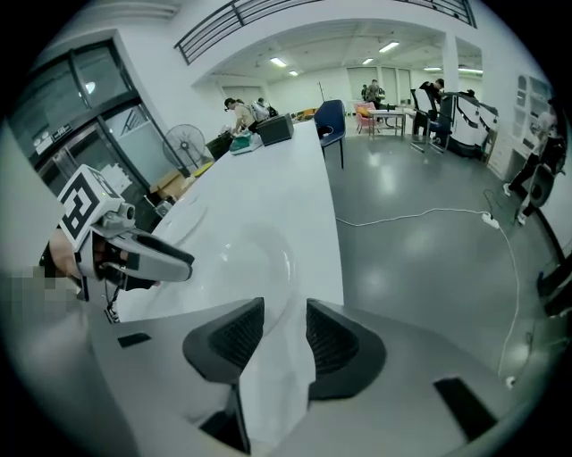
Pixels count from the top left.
Work out how far the point at [222, 132] is from the camera's viewpoint.
Answer:
~7.9 feet
ok so the point at [355, 213] and the plate at [255, 260], which one is further away from the camera in this shot
Answer:
the point at [355, 213]
So how far away from us is the point at [364, 168] in this picture?
Answer:
~4.9 feet
Find the distance between the point at [246, 191] and the camera.
Answer:
~0.9 feet
Estimate the distance between the camera and the point at [346, 144].
Answer:
~7.2 feet
Work out how far the point at [318, 220] is from the camera's viewpoint.
Answer:
~0.5 feet
Work out how far the point at [353, 133] is from the camera's viewpoint.
Answer:
~8.7 feet
